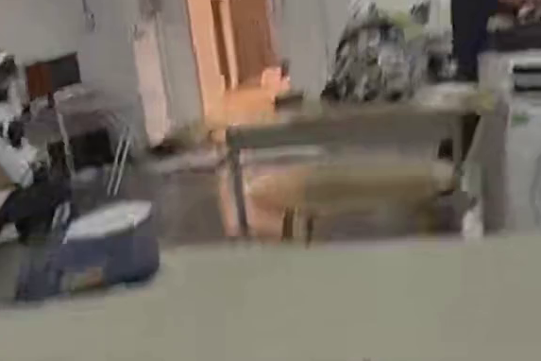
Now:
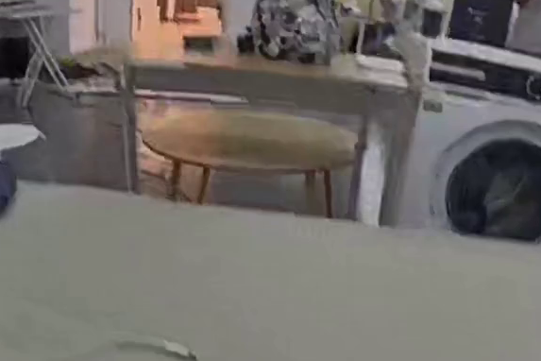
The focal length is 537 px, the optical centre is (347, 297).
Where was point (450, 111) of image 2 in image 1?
[537, 121]
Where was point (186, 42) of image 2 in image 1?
[276, 102]
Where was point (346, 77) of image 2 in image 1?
[433, 107]
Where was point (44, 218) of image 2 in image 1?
[194, 274]
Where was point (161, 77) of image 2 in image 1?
[260, 138]
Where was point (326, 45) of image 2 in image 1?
[409, 81]
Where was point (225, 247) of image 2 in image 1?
[366, 274]
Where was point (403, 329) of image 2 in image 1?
out of view
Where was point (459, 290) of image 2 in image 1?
out of view
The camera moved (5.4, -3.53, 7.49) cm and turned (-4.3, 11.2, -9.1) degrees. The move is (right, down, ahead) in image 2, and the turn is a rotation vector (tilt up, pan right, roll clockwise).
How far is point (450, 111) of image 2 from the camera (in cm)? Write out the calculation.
Same point in image 1: (537, 121)
Lens distortion: too large to triangulate
Depth by eye ≈ 132.8 cm
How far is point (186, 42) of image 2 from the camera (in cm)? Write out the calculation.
Same point in image 1: (276, 102)
Lens distortion: too large to triangulate
Depth by eye ≈ 156.5 cm
